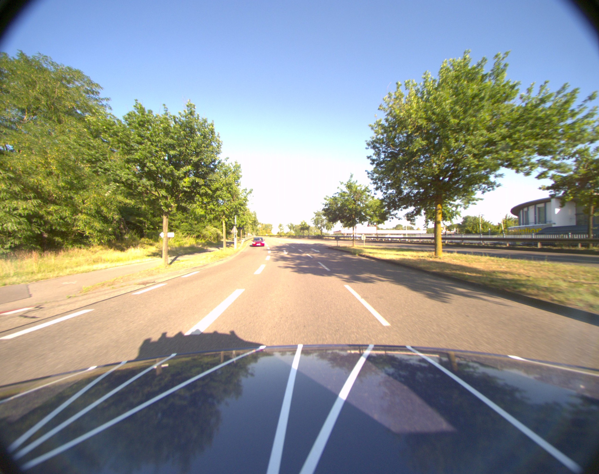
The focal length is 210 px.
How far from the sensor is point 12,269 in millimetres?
9828

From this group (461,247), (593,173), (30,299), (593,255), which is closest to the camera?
(30,299)

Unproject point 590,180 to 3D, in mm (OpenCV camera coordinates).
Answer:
(16663, -3402, 12114)

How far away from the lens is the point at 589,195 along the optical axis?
12.7m

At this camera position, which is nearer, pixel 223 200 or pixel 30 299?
pixel 30 299

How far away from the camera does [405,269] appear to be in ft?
30.0

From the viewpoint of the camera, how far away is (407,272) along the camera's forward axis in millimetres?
8830

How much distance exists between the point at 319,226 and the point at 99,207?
52.1 meters

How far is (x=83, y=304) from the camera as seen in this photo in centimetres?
626

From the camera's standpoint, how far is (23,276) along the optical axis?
361 inches

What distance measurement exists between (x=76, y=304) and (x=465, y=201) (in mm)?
14069

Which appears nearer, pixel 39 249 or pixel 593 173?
pixel 593 173

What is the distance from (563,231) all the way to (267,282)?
23575 millimetres

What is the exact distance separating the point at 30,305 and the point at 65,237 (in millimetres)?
14709

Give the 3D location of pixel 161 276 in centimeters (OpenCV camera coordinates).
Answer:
(-650, 174, 980)

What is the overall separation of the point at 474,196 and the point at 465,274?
5250 millimetres

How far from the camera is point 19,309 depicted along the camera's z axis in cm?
601

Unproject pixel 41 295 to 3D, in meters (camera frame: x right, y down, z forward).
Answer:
(-8.87, 1.91, 7.21)

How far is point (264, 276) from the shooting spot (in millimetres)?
9458

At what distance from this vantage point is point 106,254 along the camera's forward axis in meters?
15.7

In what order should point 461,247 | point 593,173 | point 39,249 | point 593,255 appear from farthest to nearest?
1. point 461,247
2. point 39,249
3. point 593,173
4. point 593,255

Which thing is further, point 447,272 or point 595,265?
point 595,265

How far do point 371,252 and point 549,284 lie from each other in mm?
11421
